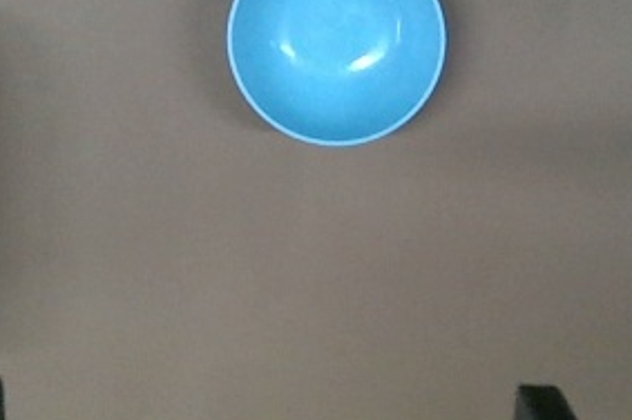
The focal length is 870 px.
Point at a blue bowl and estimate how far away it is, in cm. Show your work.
Pixel: (336, 16)
Edges: (228, 39), (445, 39)
Apparent size = 445 - 228 = 217 px
True size ≈ 13.8 cm
Distance = focal length × true size / apparent size = 870 × 13.8 / 217 = 55.3 cm
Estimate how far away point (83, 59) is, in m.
0.60
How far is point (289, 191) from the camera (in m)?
0.62
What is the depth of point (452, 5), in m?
0.58
